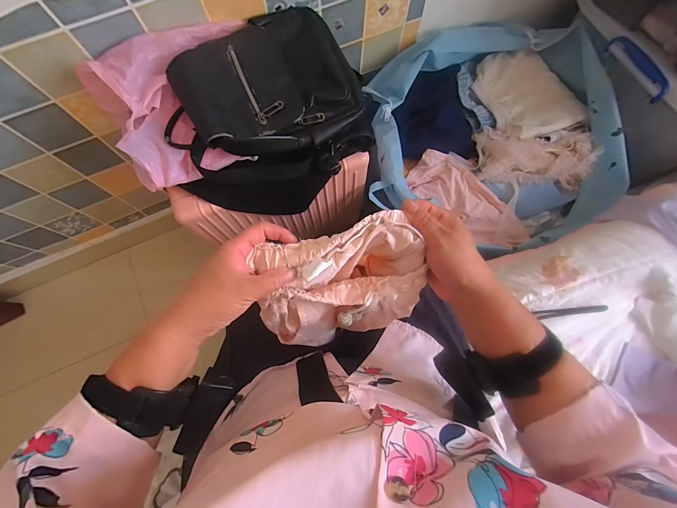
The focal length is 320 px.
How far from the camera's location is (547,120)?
2.667 ft

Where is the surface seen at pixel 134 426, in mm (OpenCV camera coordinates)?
(-160, 134, 246)

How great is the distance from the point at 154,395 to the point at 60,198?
0.812 metres

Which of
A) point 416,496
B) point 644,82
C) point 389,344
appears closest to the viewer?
point 416,496

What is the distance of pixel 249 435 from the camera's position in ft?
0.844

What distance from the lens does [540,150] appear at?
796 mm

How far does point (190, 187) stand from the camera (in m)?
0.607

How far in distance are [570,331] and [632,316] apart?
4.51 inches

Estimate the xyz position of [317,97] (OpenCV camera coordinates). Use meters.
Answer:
(-0.036, -0.275, 0.555)

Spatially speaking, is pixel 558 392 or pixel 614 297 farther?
pixel 614 297

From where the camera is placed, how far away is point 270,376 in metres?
0.385

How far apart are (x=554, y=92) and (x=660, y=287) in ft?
1.988

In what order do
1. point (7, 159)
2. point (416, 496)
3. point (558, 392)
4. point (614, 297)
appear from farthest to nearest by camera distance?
point (7, 159) → point (614, 297) → point (558, 392) → point (416, 496)

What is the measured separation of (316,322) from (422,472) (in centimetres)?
19.6

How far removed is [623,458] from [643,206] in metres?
0.550

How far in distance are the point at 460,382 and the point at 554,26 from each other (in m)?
0.971

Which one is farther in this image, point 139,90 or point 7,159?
point 7,159

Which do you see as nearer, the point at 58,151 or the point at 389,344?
the point at 389,344

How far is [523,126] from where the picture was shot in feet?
2.639

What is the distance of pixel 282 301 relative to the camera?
32.8cm

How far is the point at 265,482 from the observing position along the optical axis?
0.159 meters

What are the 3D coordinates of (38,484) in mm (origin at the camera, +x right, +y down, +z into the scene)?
(-203, 156, 213)

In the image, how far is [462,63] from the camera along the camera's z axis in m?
0.862
